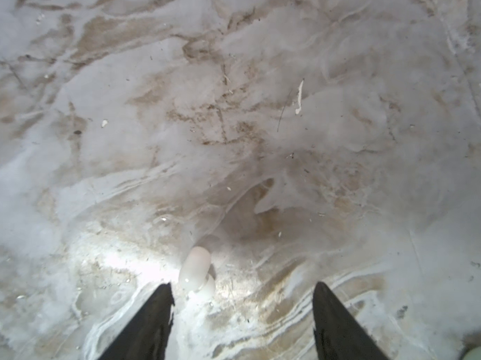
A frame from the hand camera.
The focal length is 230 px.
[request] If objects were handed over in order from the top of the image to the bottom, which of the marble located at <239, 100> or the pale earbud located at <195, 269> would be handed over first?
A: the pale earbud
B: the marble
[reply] B
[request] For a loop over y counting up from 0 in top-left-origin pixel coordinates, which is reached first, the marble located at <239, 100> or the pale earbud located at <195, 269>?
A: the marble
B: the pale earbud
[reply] A
